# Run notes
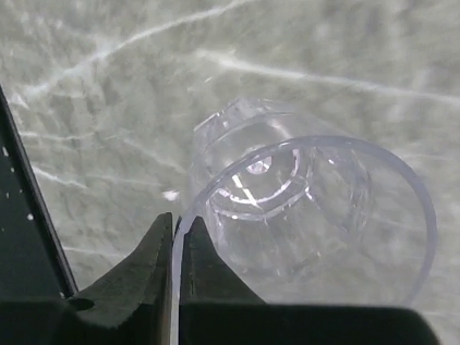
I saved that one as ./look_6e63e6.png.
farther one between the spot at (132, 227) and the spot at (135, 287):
the spot at (132, 227)
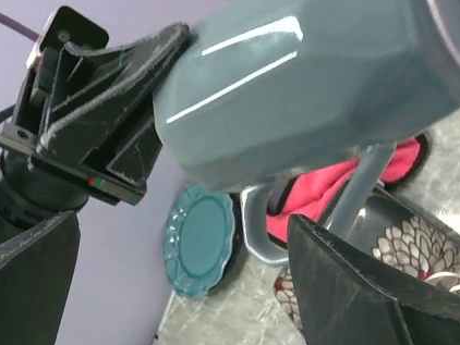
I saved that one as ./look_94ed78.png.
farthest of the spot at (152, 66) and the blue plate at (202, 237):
the blue plate at (202, 237)
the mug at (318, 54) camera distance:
13.6 centimeters
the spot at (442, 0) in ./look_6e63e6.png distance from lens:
22.6 centimeters
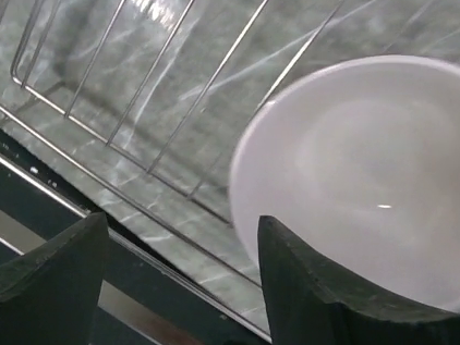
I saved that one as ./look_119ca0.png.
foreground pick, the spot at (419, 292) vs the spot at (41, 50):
the spot at (419, 292)
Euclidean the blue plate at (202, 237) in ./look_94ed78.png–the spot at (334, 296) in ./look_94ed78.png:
63.7 centimeters
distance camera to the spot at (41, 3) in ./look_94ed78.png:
60.3 centimeters
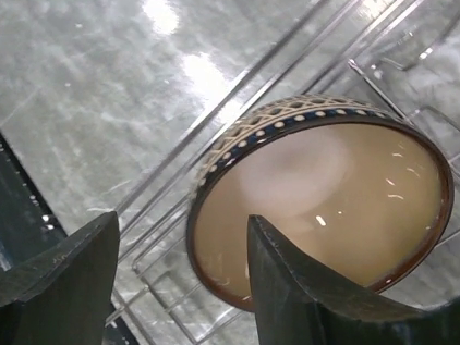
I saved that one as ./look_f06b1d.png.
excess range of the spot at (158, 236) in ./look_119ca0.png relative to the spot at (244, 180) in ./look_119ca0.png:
12.7 centimeters
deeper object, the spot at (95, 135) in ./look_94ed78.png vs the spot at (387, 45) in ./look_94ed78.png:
the spot at (95, 135) in ./look_94ed78.png
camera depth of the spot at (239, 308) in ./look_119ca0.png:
32.6 centimeters
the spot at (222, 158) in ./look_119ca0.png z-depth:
27.4 centimeters
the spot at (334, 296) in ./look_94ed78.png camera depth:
10.1 centimeters
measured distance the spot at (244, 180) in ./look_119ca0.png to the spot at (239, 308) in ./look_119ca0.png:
17.4 centimeters
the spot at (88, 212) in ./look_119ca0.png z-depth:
30.9 centimeters
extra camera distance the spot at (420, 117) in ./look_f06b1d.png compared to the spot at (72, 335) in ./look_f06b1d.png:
15.4 centimeters
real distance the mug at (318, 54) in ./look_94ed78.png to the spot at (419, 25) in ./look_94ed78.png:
2.8 centimeters
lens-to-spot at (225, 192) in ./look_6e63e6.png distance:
23.7 centimeters
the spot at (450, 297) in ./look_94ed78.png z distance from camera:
8.2 centimeters
